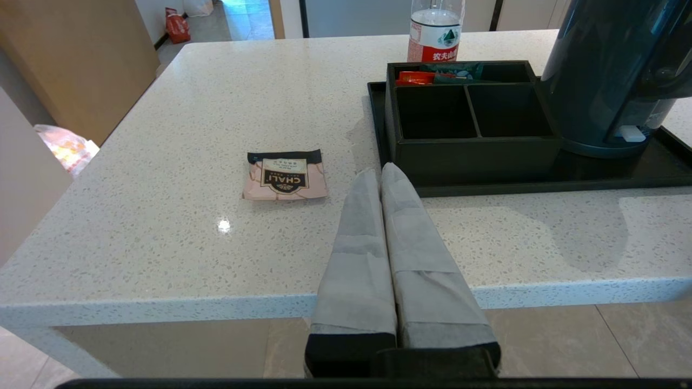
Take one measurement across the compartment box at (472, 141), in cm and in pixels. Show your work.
Actual size ~ 11.1 cm
Endpoints: (471, 84), (473, 182)
Size in pixels = sqrt((473 - 471)**2 + (182 - 84)**2) = 98 px
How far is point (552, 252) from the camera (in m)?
0.32
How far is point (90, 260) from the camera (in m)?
0.33
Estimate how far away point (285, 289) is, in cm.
30.1
